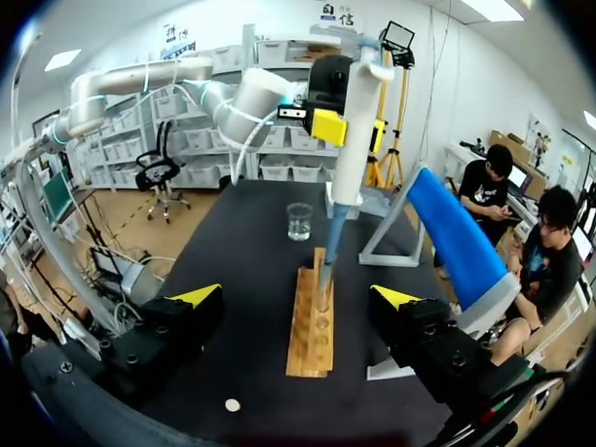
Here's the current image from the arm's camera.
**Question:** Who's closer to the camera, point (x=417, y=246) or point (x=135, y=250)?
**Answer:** Point (x=417, y=246) is in front.

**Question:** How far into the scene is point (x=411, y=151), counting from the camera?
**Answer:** I'd say 7.2 feet.

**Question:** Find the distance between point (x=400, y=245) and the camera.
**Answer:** 1.8 feet or so.

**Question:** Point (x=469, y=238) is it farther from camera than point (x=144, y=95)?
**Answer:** No

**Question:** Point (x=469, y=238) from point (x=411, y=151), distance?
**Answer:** It comes to 8.3 feet.

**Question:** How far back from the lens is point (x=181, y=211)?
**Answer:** The depth is 6.4 feet.

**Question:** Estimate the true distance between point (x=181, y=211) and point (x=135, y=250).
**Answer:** 2.2 feet

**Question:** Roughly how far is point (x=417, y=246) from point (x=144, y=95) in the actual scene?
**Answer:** About 9.4 feet apart.

